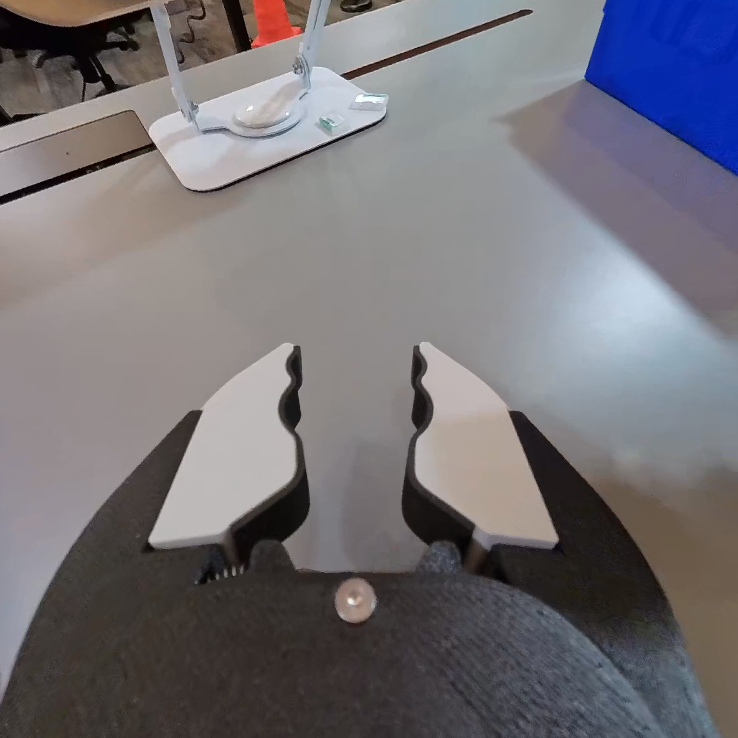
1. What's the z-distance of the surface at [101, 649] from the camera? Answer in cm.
about 4.7 centimetres
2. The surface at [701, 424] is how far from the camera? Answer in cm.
about 18.0 centimetres
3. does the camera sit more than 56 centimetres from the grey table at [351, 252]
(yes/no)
no
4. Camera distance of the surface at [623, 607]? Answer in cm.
about 5.4 centimetres
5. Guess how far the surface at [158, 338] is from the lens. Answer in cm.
about 22.6 centimetres
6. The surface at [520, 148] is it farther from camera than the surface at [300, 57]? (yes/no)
no
